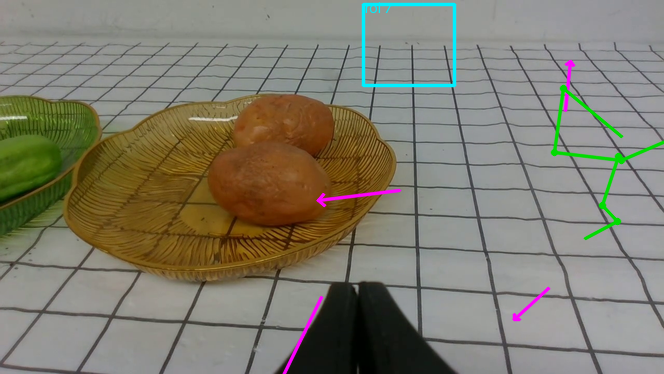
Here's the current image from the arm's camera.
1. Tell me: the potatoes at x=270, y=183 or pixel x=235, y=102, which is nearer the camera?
the potatoes at x=270, y=183
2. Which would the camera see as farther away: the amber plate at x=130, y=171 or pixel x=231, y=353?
the amber plate at x=130, y=171
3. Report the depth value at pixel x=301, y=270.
around 32.5 centimeters
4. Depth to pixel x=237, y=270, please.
around 28.7 centimeters
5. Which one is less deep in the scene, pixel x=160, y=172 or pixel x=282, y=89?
pixel x=160, y=172
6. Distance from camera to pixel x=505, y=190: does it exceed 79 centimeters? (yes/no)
no
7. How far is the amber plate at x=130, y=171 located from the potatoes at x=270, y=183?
around 15.9 centimeters
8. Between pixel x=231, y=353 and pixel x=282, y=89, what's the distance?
around 40.0 centimeters
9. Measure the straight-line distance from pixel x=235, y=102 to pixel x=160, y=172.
around 10.1 centimeters
